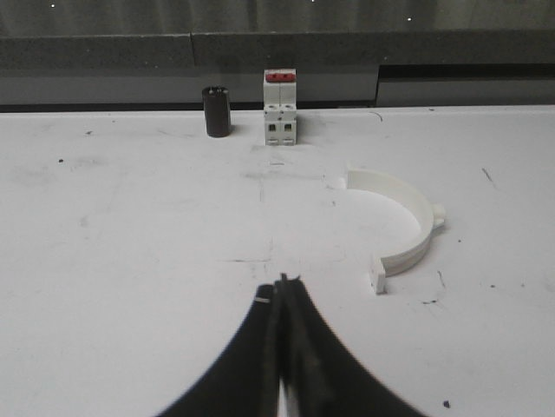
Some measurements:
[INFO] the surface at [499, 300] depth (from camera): 30.1 cm.
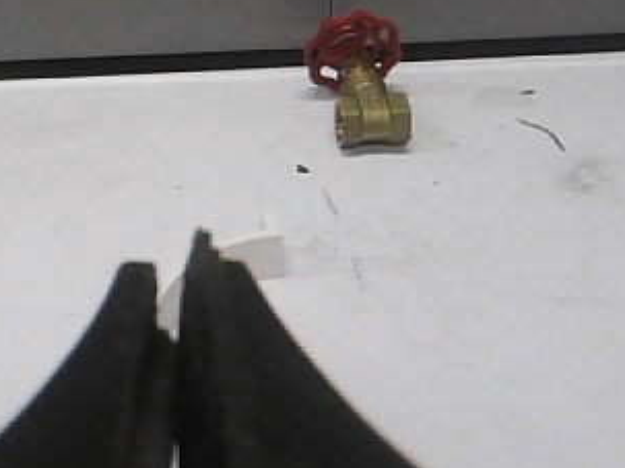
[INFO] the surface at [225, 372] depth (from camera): 9.4 cm.
